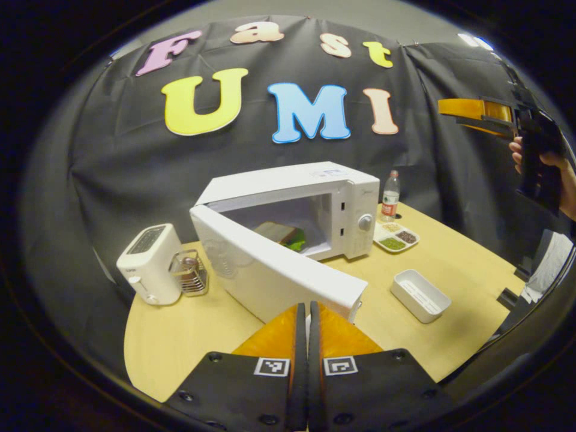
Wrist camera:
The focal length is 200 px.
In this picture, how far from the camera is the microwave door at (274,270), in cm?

Approx. 17.5 cm.

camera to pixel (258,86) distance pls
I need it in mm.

Approx. 590 mm.

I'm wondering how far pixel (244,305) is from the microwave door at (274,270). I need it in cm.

Approx. 27.4 cm.

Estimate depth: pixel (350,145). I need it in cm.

Approx. 81.1 cm.

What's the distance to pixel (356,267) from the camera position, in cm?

Approx. 50.7 cm.

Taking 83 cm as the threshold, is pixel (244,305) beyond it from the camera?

Nope.

